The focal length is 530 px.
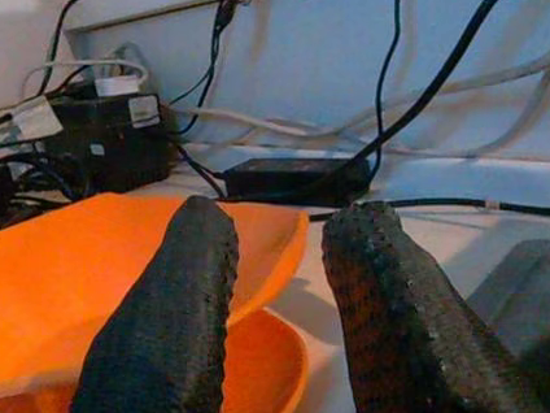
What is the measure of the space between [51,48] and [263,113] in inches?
15.82

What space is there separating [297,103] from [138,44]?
288 millimetres

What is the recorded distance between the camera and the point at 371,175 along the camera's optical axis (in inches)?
18.54

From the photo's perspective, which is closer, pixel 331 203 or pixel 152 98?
pixel 331 203

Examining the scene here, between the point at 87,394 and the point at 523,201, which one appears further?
the point at 523,201

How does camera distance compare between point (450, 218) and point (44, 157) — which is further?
point (44, 157)

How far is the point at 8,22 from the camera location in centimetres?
70.0

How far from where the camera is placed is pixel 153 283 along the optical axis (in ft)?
0.24

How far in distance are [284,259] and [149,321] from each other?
0.15m

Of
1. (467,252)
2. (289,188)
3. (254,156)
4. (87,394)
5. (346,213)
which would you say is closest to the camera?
(87,394)

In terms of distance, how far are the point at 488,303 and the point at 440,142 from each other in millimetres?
186

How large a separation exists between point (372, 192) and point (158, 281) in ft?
1.36

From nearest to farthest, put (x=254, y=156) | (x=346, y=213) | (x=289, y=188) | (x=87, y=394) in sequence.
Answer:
(x=87, y=394) < (x=346, y=213) < (x=289, y=188) < (x=254, y=156)

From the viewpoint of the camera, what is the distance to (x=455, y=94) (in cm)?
41.5

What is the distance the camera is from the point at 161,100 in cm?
65.7

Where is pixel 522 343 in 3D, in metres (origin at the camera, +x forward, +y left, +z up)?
(0.263, -0.122, -0.068)

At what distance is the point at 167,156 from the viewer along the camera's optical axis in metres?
0.64

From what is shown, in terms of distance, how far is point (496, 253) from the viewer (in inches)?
13.75

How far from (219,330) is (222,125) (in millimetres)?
543

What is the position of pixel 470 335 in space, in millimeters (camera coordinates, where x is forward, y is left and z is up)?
(67, -25, -16)

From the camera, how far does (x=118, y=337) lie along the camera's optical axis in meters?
0.06

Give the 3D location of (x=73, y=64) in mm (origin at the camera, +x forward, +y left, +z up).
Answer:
(704, 287, 202)

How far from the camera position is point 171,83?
644 millimetres
